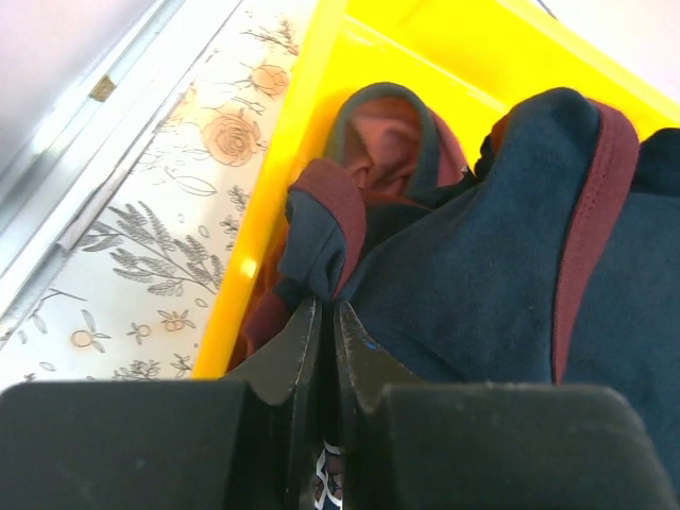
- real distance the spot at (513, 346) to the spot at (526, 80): 18 cm
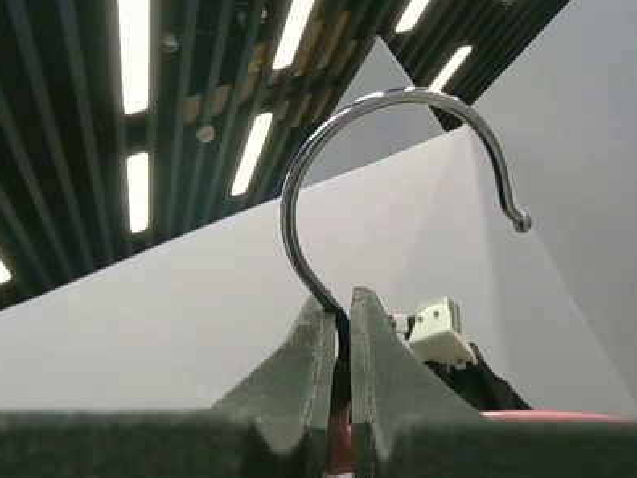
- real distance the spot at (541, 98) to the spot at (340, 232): 41 cm
